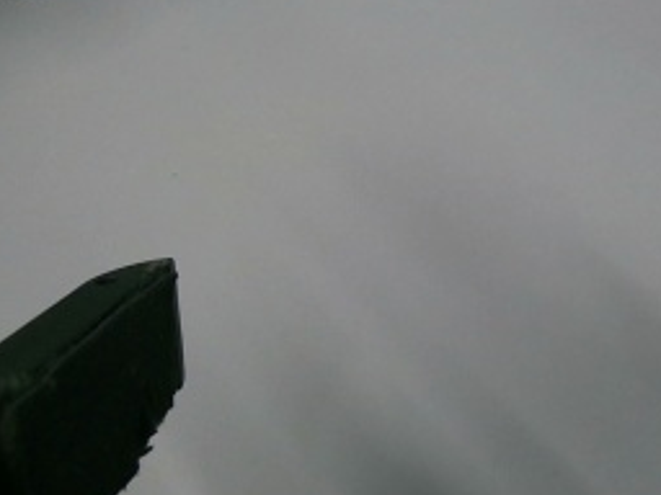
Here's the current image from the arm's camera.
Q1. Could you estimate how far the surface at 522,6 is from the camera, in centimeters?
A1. 22.8cm

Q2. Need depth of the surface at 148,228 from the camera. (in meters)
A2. 0.192m

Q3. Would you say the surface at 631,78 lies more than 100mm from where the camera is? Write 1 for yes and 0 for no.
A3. 1

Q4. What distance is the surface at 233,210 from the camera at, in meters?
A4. 0.190m

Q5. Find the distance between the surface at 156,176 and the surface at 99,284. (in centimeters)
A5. 12.7cm

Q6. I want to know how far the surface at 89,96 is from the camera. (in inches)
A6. 9.4in

